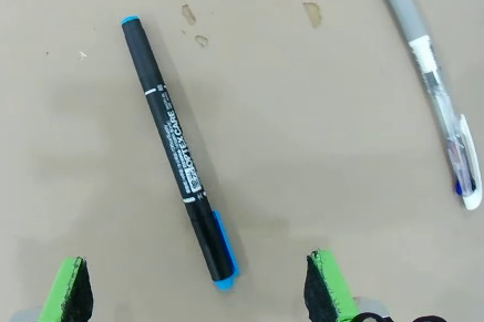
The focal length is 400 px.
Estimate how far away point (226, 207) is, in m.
0.187
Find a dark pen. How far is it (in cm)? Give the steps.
Position in the image: (210, 232)
Edges: (128, 16), (230, 286)
Size in pixels = √((230 - 128)² + (286 - 16)²) = 289 px
Physical size ≈ 13.5 cm
Distance from the camera = focal length × physical size / size in pixels = 400 × 13.5 / 289 = 18.7 cm
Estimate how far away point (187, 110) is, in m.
0.185
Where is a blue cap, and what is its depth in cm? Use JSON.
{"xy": [225, 284], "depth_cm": 18.3}
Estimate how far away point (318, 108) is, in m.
0.180
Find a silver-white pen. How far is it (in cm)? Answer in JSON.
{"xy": [459, 141], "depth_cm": 16.8}
